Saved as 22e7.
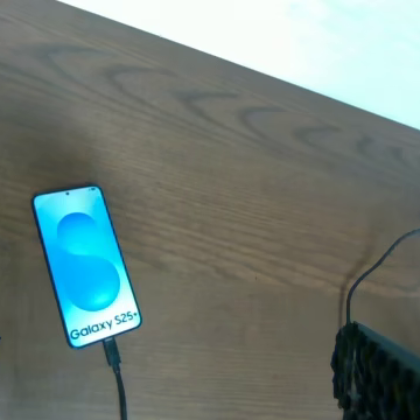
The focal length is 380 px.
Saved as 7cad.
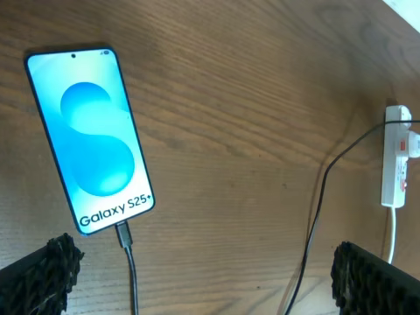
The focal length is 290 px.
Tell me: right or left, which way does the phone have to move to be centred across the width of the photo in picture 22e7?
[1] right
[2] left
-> [1] right
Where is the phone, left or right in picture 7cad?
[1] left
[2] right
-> [1] left
